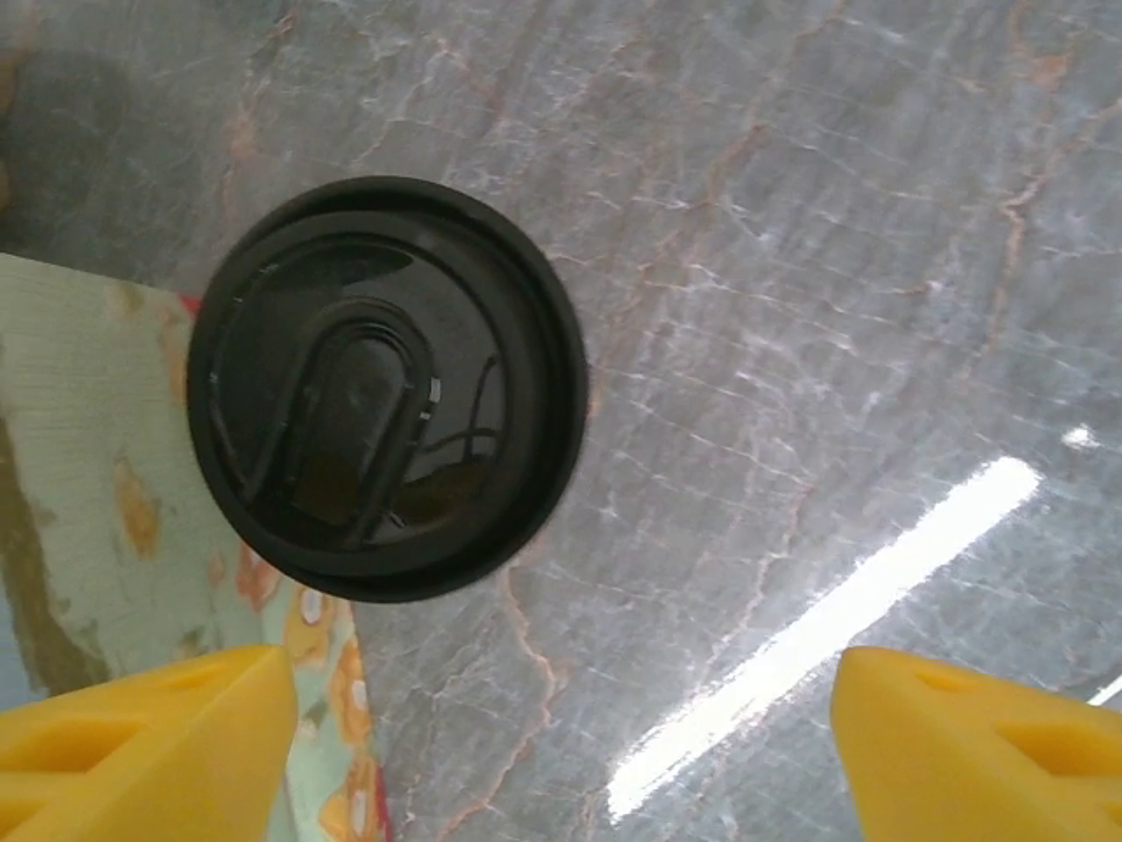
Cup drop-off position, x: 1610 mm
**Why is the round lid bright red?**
The round lid isn't red; it is black.

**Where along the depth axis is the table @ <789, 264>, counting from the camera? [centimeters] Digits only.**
23.9

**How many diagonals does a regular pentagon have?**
A regular pentagon has five diagonals.

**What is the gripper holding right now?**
The gripper isn't holding anything; its yellow fingers are apart and empty.

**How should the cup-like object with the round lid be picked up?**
Grip it gently around the sides and keep it upright, in case there is liquid inside.

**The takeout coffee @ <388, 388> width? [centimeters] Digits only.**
8.0

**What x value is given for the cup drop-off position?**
The cup drop-off x value is 1610 mm.

